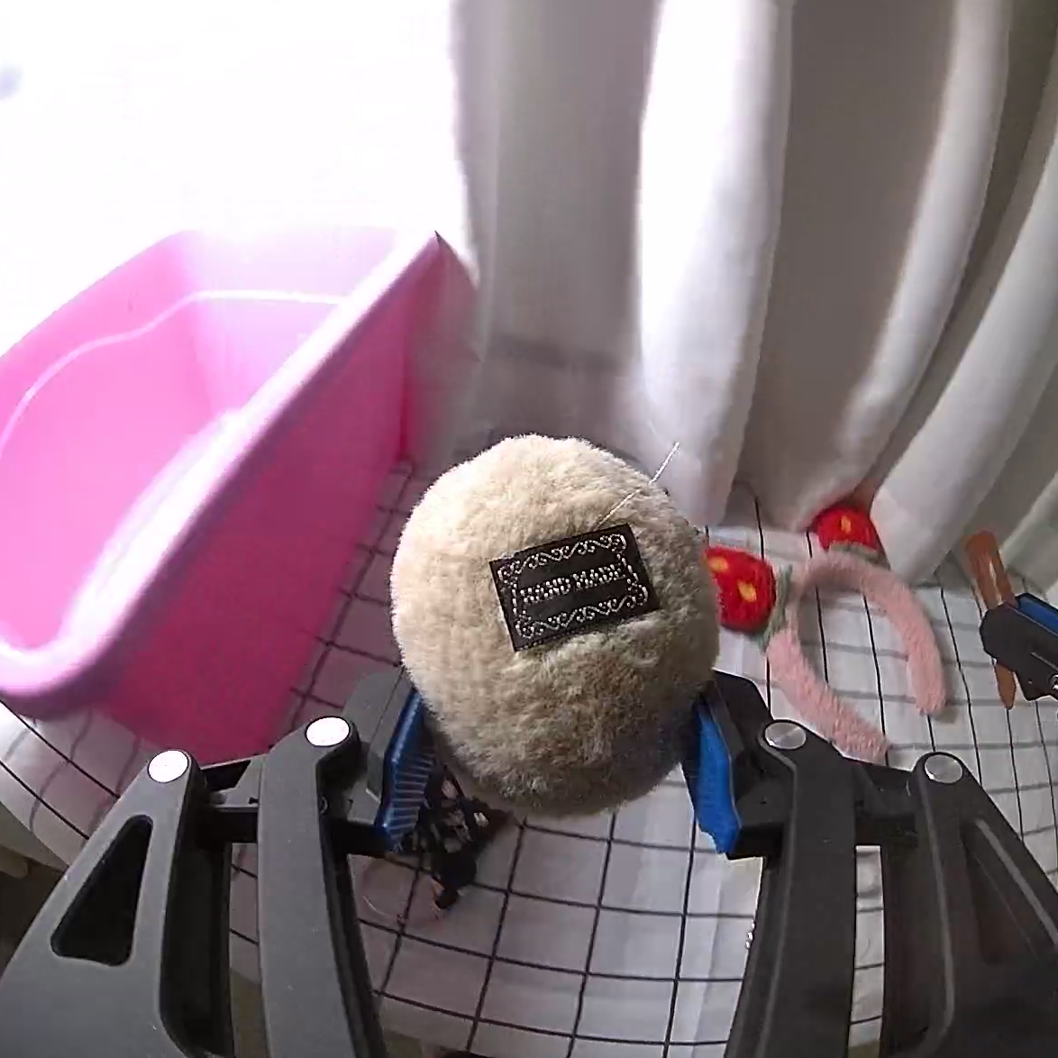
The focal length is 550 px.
- Which is closer: the beige fluffy pompom charm, the pink plastic tub? Format: JSON
- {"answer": "beige fluffy pompom charm"}
- More than 3cm wide: is that true of the beige fluffy pompom charm? Format: JSON
- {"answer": true}
